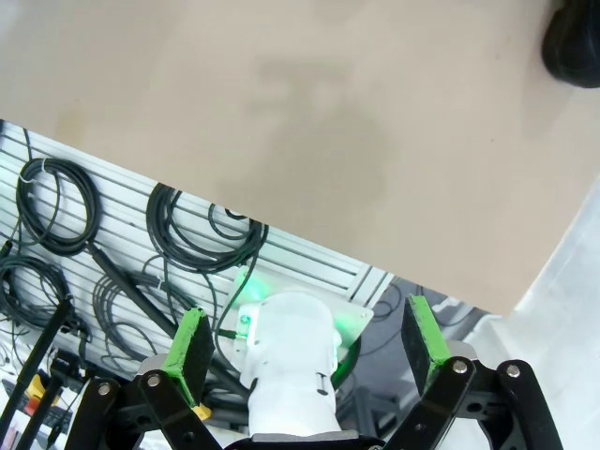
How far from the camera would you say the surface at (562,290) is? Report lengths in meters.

1.108 meters.

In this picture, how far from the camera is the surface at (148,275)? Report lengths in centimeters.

53.4 centimeters.

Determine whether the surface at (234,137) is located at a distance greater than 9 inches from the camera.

Yes.

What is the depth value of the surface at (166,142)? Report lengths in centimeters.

30.5 centimeters.

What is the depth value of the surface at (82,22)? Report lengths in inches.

9.5 inches.

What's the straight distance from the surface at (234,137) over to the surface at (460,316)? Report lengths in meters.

1.565 meters.

